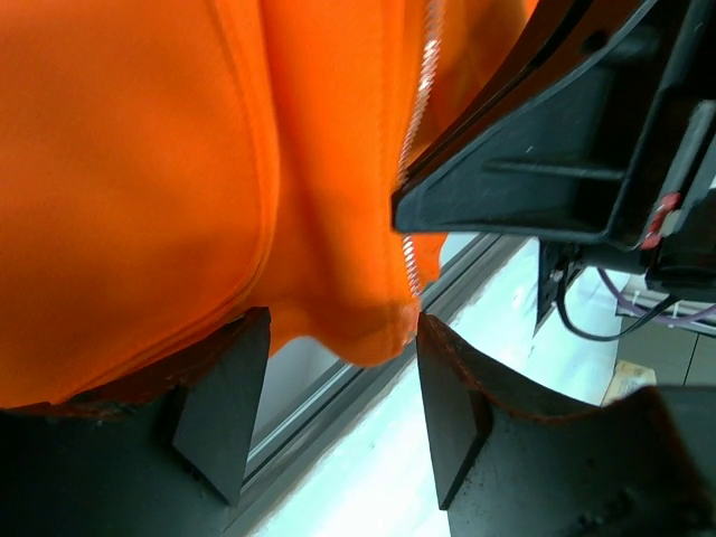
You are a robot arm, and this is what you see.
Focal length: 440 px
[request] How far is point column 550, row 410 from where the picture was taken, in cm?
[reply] 6.7 centimeters
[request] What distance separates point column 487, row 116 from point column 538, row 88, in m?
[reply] 0.017 meters
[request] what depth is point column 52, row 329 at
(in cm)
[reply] 10.6 centimeters
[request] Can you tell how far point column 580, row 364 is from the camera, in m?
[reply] 0.614 meters
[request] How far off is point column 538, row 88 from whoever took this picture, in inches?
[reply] 5.4 inches
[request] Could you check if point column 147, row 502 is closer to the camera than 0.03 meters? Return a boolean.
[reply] false
